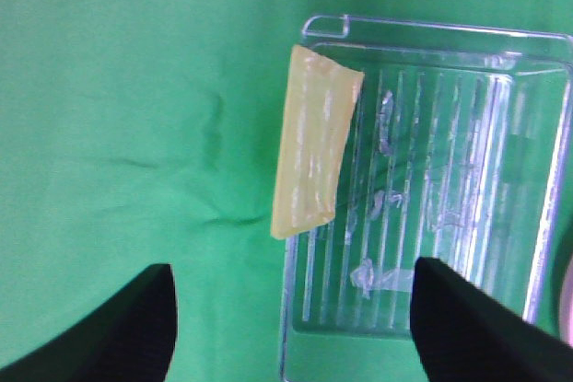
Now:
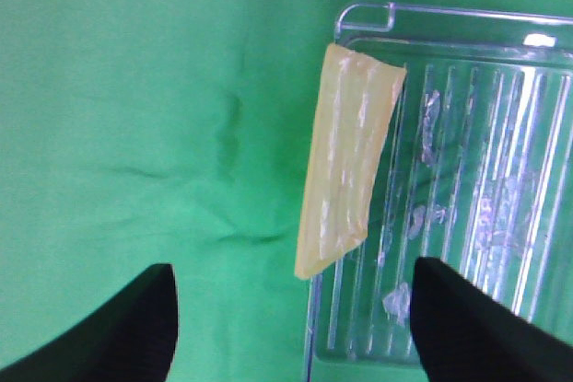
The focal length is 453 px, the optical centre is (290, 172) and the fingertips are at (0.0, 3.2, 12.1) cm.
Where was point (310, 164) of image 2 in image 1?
[282, 149]
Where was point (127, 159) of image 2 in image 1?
[122, 152]
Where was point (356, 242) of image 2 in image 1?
[324, 220]
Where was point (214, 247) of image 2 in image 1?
[200, 229]
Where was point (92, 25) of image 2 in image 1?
[92, 32]
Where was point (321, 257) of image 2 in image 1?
[293, 225]
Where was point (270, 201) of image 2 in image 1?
[250, 187]
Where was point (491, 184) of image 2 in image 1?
[439, 172]
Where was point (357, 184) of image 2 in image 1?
[325, 169]
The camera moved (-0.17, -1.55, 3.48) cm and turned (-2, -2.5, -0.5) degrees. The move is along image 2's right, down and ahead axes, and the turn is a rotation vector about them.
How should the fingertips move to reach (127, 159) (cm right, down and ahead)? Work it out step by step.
Match in image 1: (122, 152)
Lens distortion: small
With the camera's turn undone = (122, 152) rotated by (2, 2.5, 0.5) degrees = (144, 135)
Disparity in y = 135 - 159 = -24 px
Pixels from centre = 135 - 172 = -37 px
Depth = (focal length * move down - pixels from centre * move ahead) / disparity = (453 * (-1.55) - (-37) * 3.48) / (-24) = (-702.15 - (-128.76)) / (-24) = -573.39 / (-24) = 23.9 cm
Right of the camera = (x - centre x) * depth / focal length = (127 - 290) * 23.9 / 453 = -8.6 cm
Down from the camera = (y - centre y) * depth / focal length = (159 - 172) * 23.9 / 453 = -0.7 cm
From the fingertips = (right, down, depth) - fingertips = (-8.6, -0.7, 23.9) - (0.0, 3.2, 12.1) = (-8.6, -3.9, 11.8) cm
Between the fingers? no
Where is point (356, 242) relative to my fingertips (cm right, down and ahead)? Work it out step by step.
Match in image 1: (324, 220)
Lens distortion: small
With the camera's turn undone = (324, 220) rotated by (2, 2.5, 0.5) degrees = (343, 205)
Disparity in y = 205 - 242 = -37 px
Pixels from centre = 205 - 172 = 33 px
Depth = (focal length * move down - pixels from centre * move ahead) / disparity = (453 * (-1.55) - 33 * 3.48) / (-37) = (-702.15 - 114.84) / (-37) = -816.99 / (-37) = 22.1 cm
Right of the camera = (x - centre x) * depth / focal length = (356 - 290) * 22.1 / 453 = 3.2 cm
Down from the camera = (y - centre y) * depth / focal length = (242 - 172) * 22.1 / 453 = 3.4 cm
From the fingertips = (right, down, depth) - fingertips = (3.2, 3.4, 22.1) - (0.0, 3.2, 12.1) = (3.2, 0.2, 10.0) cm
Between the fingers? no
